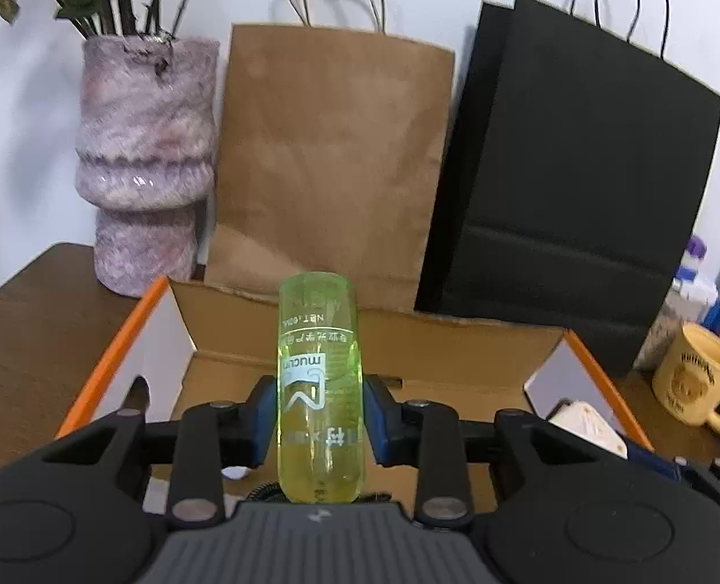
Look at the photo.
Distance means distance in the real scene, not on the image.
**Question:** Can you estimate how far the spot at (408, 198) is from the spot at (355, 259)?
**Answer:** Roughly 7.3 cm.

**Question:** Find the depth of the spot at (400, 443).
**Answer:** Roughly 10.3 cm.

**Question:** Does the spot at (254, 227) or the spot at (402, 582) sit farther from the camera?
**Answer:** The spot at (254, 227).

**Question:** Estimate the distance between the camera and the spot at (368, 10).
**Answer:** Roughly 35.0 cm.

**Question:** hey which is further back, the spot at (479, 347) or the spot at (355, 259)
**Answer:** The spot at (355, 259).

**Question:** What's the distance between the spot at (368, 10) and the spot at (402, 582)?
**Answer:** Roughly 43.4 cm.

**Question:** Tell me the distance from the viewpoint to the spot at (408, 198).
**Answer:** Roughly 37.5 cm.

